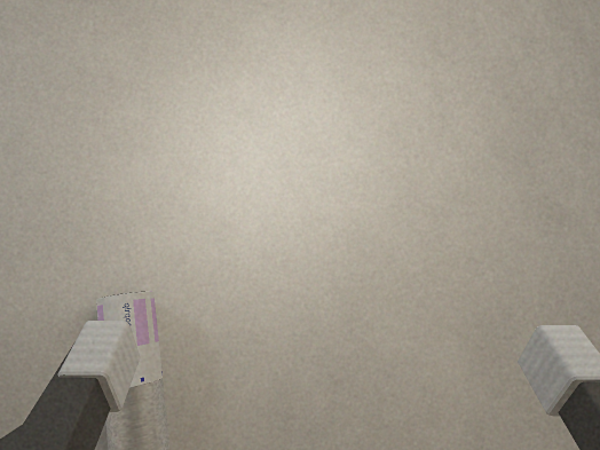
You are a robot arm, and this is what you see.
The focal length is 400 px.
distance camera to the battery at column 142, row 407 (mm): 137
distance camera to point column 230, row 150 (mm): 201
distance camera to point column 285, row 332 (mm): 190
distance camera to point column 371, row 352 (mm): 208
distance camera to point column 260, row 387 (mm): 178
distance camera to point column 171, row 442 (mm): 157
